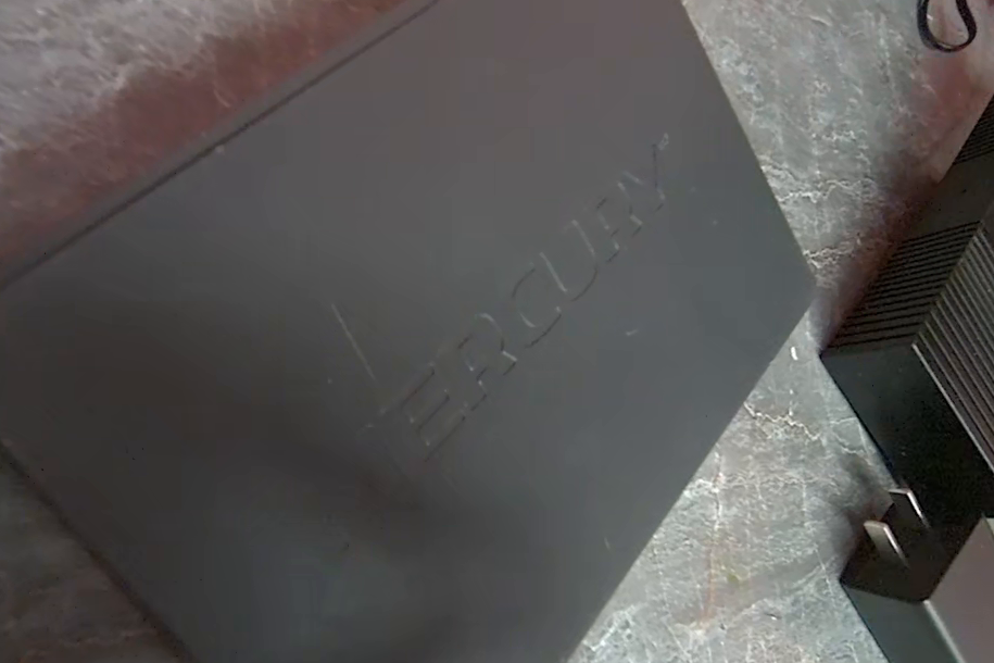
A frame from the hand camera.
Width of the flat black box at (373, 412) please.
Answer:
approx. 3.9 inches
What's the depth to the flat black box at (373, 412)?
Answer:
approx. 4.6 inches
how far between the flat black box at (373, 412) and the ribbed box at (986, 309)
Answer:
approx. 8.1 inches
